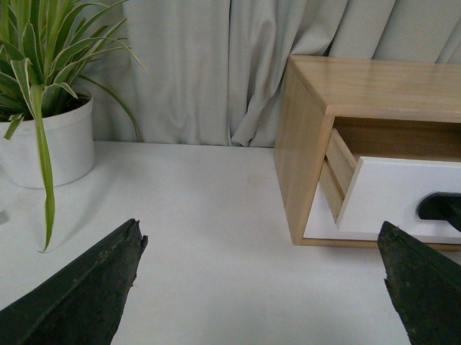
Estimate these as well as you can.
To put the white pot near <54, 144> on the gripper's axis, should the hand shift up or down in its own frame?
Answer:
In the end effector's frame, pointing straight at the white pot near <54, 144> requires the gripper to move down.
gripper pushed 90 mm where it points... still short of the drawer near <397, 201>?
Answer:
Yes.
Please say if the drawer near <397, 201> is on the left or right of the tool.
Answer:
With respect to the fingers, the drawer near <397, 201> is located on the right.
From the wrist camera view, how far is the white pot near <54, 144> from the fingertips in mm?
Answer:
The distance separating the white pot near <54, 144> from the fingertips is 446 mm.
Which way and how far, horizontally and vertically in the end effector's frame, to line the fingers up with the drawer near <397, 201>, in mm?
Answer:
The alignment correction needed for the drawer near <397, 201> in the tool frame is 132 mm to the right and 74 mm down.
